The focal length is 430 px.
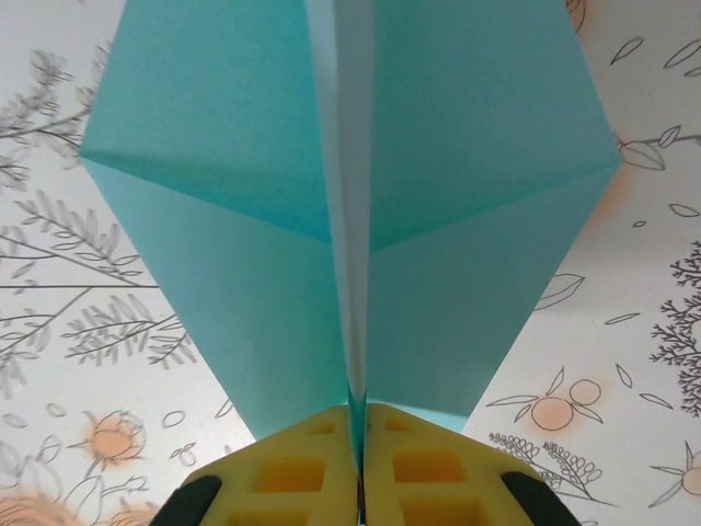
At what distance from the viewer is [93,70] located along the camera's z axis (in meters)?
0.117

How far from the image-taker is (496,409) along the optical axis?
125 mm

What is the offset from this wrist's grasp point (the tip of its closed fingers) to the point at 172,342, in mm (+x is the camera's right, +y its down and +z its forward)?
(-56, -11, 36)

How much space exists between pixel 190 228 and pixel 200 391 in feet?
0.252

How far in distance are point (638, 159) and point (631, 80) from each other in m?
0.020

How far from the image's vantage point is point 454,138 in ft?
0.234

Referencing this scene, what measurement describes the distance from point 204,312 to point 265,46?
0.049 meters

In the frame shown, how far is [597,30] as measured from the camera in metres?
0.105

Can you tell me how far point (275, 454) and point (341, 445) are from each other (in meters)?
0.011

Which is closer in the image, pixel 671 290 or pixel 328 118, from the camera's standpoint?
pixel 328 118

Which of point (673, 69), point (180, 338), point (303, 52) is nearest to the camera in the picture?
point (303, 52)

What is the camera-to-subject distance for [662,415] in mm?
121

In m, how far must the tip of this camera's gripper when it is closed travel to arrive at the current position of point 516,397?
0.055

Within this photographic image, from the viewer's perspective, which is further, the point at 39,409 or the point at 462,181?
the point at 39,409

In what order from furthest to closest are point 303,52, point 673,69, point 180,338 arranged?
1. point 180,338
2. point 673,69
3. point 303,52

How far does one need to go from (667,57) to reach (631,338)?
7.3 cm

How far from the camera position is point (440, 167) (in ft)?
0.234

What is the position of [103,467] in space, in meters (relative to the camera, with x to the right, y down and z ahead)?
(-0.083, 0.068, 0.140)

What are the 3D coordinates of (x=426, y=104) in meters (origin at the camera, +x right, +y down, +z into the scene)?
(0.012, -0.026, 0.071)

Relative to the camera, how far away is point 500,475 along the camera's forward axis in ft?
0.203

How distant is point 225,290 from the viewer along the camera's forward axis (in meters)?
0.080

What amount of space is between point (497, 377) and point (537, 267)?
5.7cm

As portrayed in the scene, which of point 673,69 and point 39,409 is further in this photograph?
point 39,409

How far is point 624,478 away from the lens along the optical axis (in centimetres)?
12.5

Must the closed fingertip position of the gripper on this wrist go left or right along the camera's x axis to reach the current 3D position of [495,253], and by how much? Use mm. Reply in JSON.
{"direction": "right", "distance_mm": 23}

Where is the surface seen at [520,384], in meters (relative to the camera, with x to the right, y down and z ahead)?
(0.048, 0.035, 0.123)

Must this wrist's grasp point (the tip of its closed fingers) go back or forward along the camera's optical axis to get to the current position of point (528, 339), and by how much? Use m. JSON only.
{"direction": "forward", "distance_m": 0.027}
